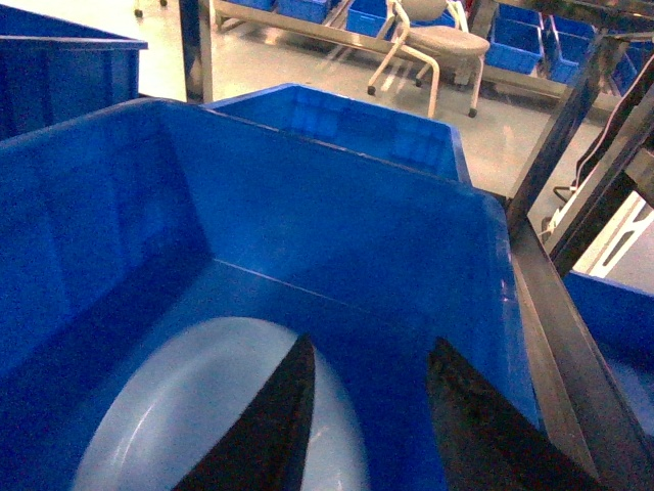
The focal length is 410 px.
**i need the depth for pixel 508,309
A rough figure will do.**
22 cm, roughly.

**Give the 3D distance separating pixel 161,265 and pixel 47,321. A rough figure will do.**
My estimate is 12 cm.

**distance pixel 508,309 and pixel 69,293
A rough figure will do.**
I get 33 cm.

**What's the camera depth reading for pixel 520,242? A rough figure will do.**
Maybe 75 cm.

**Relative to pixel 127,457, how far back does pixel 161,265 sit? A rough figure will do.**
Around 19 cm, I think.

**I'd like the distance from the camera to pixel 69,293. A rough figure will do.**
Depth: 34 cm.

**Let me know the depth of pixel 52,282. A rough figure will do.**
That's 32 cm.

